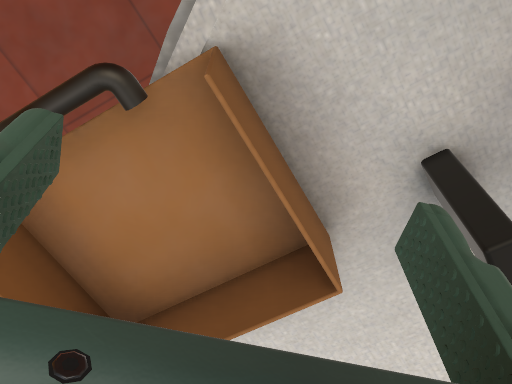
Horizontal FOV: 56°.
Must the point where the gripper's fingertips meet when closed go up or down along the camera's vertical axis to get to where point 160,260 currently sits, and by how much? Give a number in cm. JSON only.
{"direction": "down", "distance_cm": 5.0}

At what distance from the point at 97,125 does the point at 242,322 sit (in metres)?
0.15

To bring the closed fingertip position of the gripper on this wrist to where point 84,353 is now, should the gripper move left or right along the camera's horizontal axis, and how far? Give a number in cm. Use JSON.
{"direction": "left", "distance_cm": 1.6}

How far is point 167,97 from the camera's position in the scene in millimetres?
286

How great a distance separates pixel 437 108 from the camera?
0.30 meters

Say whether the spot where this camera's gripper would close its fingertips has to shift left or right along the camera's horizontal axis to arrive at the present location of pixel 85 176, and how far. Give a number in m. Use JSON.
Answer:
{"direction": "left", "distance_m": 0.105}

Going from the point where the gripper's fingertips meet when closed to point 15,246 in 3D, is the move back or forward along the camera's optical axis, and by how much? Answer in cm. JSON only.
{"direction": "forward", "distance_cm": 16.1}

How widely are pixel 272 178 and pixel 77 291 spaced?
0.19 m

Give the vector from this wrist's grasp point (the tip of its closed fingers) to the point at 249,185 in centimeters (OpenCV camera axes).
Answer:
(0.0, -0.3, 16.2)

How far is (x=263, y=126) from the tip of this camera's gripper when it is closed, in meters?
0.14

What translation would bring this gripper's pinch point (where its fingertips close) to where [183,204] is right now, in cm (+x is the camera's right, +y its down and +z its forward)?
(-4.4, 1.0, 16.9)

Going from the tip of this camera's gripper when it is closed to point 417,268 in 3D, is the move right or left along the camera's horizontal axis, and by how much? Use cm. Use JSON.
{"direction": "right", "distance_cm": 5.3}

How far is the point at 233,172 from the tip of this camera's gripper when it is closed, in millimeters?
158

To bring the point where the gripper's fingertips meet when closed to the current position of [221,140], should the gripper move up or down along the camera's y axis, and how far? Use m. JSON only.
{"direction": "up", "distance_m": 0.030}

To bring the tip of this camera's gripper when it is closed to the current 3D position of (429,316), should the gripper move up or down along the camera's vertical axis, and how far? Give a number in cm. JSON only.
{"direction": "down", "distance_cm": 3.6}

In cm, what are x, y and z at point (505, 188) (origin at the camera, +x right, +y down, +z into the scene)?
(16.8, -0.2, 32.6)

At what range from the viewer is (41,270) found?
326 millimetres

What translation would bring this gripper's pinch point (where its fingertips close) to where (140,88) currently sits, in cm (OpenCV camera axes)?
(-5.4, -5.1, 9.3)

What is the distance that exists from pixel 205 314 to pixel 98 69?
17.9 centimetres

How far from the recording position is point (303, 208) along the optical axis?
0.952ft
